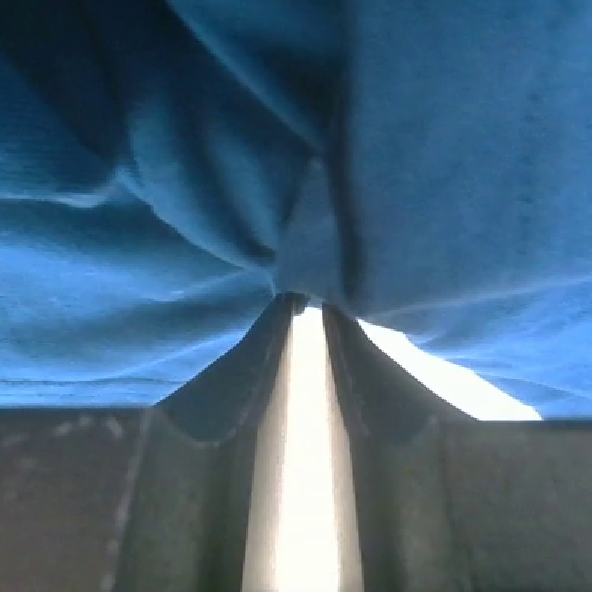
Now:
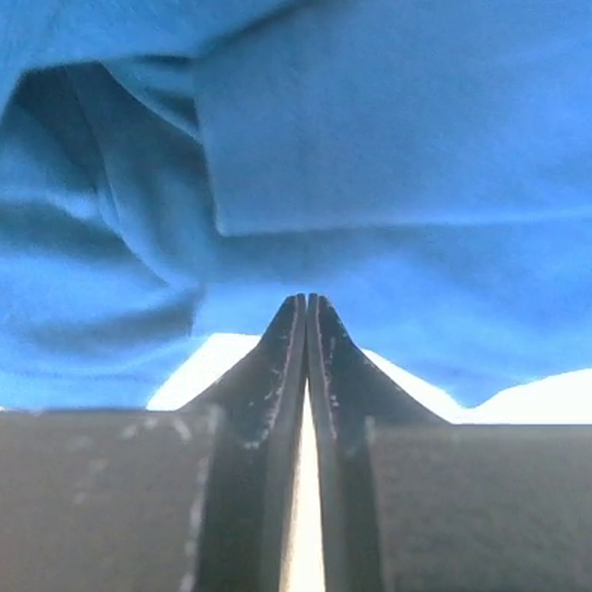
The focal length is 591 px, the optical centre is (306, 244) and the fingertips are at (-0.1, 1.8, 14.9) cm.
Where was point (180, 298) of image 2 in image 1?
[228, 287]
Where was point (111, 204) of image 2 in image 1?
[134, 176]
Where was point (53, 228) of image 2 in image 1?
[38, 210]
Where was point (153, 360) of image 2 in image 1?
[175, 359]
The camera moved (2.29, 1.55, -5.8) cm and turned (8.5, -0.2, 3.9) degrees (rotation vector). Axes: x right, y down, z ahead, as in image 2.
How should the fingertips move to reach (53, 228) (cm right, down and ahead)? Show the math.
In image 1: (38, 210)
Lens distortion: small
Corrected for the turn = (38, 210) rotated by (-8.5, 0.2, -3.9) degrees = (41, 316)
Parallax in y = 316 - 228 = 88 px
Pixels from centre = 316 - 244 = 72 px
Depth = (focal length * move down - pixels from centre * move ahead) / parallax = (591 * 1.55 - 72 * (-5.8)) / 88 = (916.05 - (-417.6)) / 88 = 1333.65 / 88 = 15.2 cm
Right of the camera = (x - centre x) * depth / focal length = (53 - 306) * 15.2 / 591 = -6.5 cm
Down from the camera = (y - centre y) * depth / focal length = (228 - 244) * 15.2 / 591 = -0.4 cm
From the fingertips = (right, down, depth) - fingertips = (-6.5, -0.4, 15.2) - (-0.1, 1.8, 14.9) = (-6.4, -2.2, 0.3) cm
Between the fingers? no
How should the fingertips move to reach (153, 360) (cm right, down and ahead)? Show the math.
In image 1: (175, 359)
Lens distortion: small
Corrected for the turn = (175, 359) rotated by (-8.5, 0.2, -3.9) degrees = (183, 462)
Parallax in y = 462 - 360 = 102 px
Pixels from centre = 462 - 244 = 218 px
Depth = (focal length * move down - pixels from centre * move ahead) / parallax = (591 * 1.55 - 218 * (-5.8)) / 102 = (916.05 - (-1264.4)) / 102 = 2180.45 / 102 = 21.4 cm
Right of the camera = (x - centre x) * depth / focal length = (153 - 306) * 21.4 / 591 = -5.5 cm
Down from the camera = (y - centre y) * depth / focal length = (360 - 244) * 21.4 / 591 = 4.2 cm
From the fingertips = (right, down, depth) - fingertips = (-5.5, 4.2, 21.4) - (-0.1, 1.8, 14.9) = (-5.4, 2.4, 6.5) cm
Between the fingers? no
